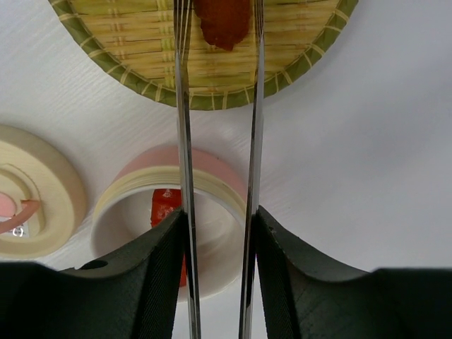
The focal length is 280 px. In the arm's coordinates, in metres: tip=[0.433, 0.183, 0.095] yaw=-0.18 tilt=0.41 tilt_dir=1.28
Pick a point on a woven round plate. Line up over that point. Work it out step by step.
Woven round plate: pixel (126, 35)
Where the gripper would land: (217, 183)
Offset right in the picture: about -0.054 m
Offset up in the picture: about 0.084 m
Picture right, in the arm's axes = (cos(yaw), sin(yaw)) = (cos(-0.18), sin(-0.18)) = (0.984, -0.179)
Picture up, in the arm's axes = (-sin(yaw), cos(yaw)) = (0.179, 0.984)
Move = offset right * picture right + offset up * picture up = -0.054 * (0.984, -0.179) + 0.084 * (0.179, 0.984) = (-0.038, 0.092) m
Target = tip + move = (0.433, 0.183) + (-0.038, 0.092) = (0.395, 0.275) m
Length of the move = sqrt((-0.038)^2 + 0.092^2) = 0.100 m
Already lined up (within 0.02 m)? 0.100 >= 0.02, so no
